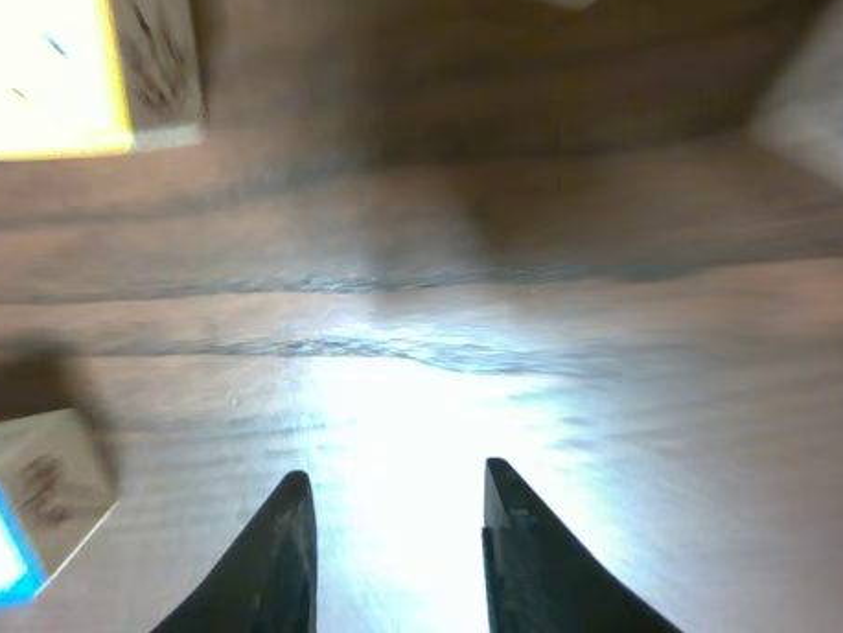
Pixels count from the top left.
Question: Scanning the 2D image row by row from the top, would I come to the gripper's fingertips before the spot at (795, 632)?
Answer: yes

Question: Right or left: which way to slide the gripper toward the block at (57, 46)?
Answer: left

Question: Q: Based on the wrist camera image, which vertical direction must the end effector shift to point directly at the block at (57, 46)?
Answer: up

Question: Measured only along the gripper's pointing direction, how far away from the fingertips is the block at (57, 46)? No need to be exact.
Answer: 4 centimeters

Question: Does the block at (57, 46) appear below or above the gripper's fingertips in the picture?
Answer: above

